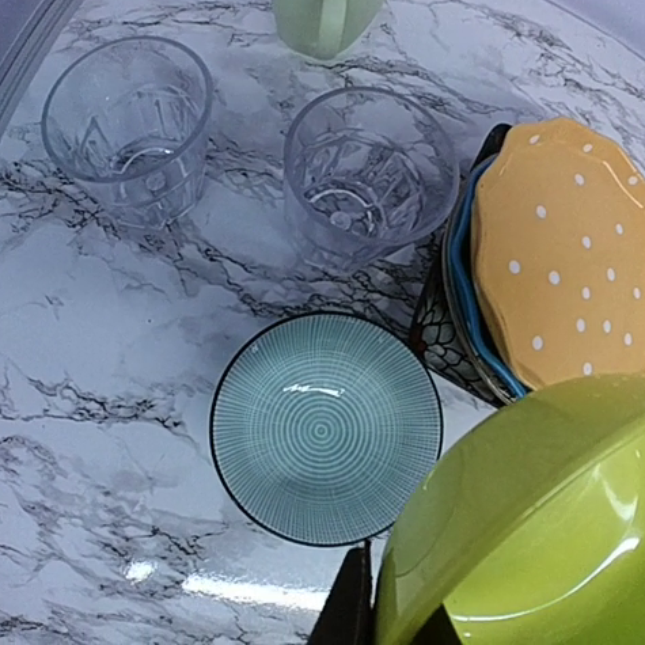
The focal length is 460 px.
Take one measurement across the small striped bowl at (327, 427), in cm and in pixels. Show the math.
Actual size ≈ 11.1 cm
Edges: (255, 522), (388, 333)
Size in pixels = sqrt((388 - 255)^2 + (522 - 333)^2) = 231 px
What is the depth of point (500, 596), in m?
0.118
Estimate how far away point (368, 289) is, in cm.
28.4
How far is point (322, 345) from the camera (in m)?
0.235
